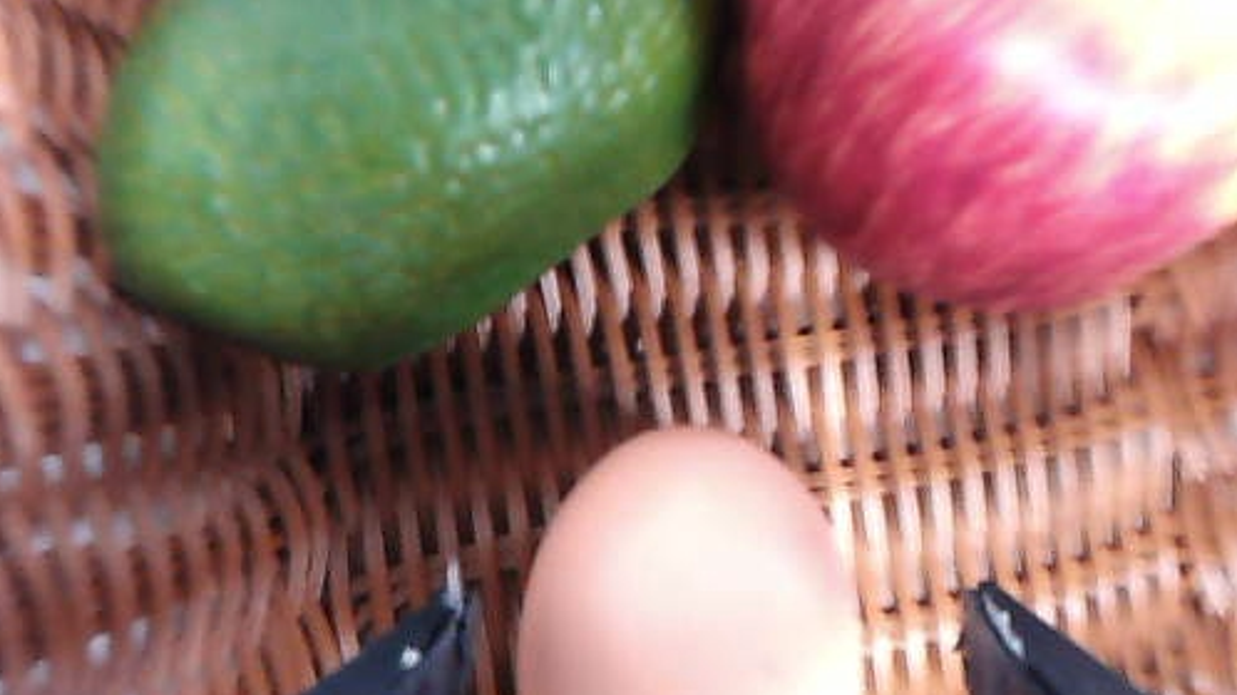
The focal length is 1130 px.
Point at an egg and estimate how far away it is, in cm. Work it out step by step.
Position in the image: (691, 661)
Edge pixels: (517, 676), (863, 676)
Size in pixels = 863 - 517 = 346 px
Physical size ~ 4.3 cm
Depth = focal length * physical size / size in pixels = 1130 * 4.3 / 346 = 14.0 cm
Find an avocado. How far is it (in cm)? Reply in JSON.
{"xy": [413, 68], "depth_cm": 11.7}
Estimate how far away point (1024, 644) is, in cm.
10.9
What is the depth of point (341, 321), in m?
0.128
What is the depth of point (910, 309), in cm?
17.9
